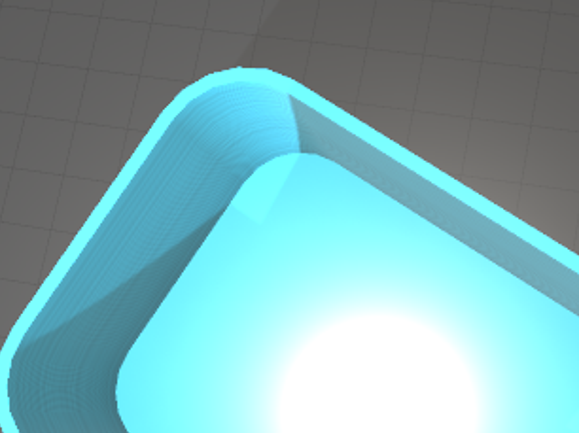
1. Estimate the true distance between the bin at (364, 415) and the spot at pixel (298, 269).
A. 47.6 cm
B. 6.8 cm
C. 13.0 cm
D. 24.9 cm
B.
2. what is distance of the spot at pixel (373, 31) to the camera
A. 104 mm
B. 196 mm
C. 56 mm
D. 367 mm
D.
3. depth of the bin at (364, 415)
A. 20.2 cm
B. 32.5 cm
B.
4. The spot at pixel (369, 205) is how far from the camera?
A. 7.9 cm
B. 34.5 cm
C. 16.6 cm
B.
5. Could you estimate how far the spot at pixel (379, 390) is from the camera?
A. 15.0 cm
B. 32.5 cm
B.
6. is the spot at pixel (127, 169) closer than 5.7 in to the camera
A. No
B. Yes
A.
